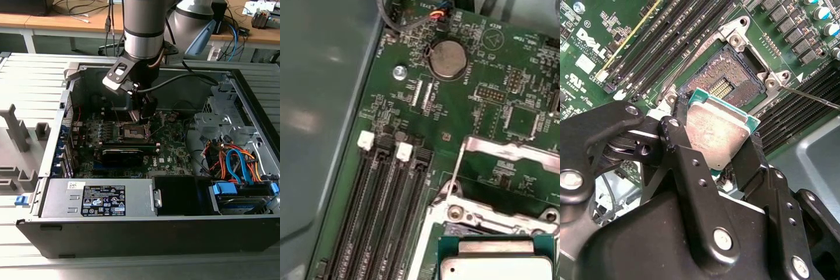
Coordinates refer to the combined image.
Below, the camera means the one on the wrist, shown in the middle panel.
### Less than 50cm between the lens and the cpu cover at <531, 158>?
Yes.

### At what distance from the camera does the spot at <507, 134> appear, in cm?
21.3cm.

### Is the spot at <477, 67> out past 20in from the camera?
No.

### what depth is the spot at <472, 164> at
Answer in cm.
21.4cm.

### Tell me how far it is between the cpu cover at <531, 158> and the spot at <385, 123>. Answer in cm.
8.3cm.

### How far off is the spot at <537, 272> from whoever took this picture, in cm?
13.0cm.

